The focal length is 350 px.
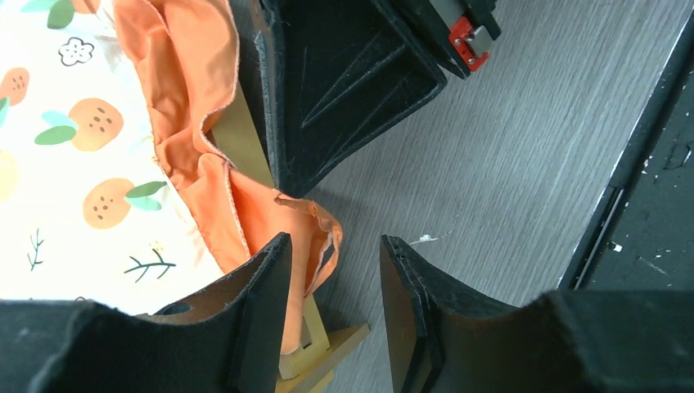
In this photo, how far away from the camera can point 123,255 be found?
220 millimetres

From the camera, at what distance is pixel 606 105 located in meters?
0.24

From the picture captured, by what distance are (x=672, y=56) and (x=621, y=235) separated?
117 mm

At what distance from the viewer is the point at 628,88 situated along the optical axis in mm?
231

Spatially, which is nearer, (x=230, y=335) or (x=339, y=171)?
(x=230, y=335)

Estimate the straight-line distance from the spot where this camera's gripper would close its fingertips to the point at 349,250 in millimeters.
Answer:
173

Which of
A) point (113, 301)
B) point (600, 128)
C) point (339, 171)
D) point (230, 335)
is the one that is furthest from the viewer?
point (339, 171)

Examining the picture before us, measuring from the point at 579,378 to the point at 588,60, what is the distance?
274 mm

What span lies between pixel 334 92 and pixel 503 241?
0.654ft

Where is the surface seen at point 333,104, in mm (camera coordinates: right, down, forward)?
(-5, -34, 129)

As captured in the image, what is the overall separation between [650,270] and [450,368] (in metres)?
0.24

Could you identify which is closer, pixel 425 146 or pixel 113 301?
pixel 113 301

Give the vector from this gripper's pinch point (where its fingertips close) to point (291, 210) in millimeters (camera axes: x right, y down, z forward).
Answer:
(-28, -11, 53)

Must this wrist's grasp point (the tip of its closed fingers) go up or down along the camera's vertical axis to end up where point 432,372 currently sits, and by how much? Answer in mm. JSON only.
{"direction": "down", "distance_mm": 19}

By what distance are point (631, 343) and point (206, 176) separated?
0.23m

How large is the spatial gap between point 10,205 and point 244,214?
16.8 centimetres

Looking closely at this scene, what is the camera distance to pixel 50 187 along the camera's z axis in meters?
0.23

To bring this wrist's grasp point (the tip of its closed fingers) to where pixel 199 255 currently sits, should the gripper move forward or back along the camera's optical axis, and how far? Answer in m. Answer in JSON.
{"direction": "forward", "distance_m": 0.085}

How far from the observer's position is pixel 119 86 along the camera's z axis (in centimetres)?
24.8

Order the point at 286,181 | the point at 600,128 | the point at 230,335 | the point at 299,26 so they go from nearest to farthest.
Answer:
the point at 230,335 < the point at 299,26 < the point at 286,181 < the point at 600,128

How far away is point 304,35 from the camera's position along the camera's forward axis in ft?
0.36

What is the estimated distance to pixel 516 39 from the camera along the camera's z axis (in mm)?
257

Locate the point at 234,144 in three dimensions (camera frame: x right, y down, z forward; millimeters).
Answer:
(-84, -39, 264)

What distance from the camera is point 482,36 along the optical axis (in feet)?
0.36

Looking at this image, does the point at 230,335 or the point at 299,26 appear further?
the point at 299,26

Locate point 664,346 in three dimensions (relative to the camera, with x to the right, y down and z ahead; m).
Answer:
(0.029, 0.013, 0.032)

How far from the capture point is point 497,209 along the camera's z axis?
0.27 metres
